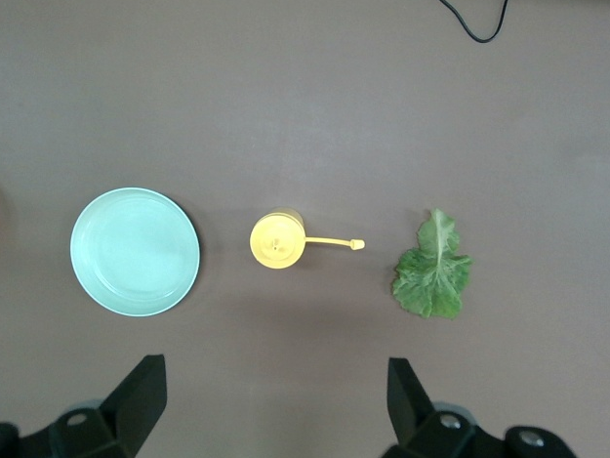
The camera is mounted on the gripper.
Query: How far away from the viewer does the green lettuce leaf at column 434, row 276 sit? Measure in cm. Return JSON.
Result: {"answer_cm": 57.4}
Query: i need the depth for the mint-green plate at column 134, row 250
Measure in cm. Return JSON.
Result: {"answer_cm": 59.1}
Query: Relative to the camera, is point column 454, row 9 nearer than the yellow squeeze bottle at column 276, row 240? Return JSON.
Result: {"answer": false}
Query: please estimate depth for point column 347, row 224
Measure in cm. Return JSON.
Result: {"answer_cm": 58.7}
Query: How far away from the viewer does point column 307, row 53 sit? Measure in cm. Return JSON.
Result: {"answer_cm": 56.1}
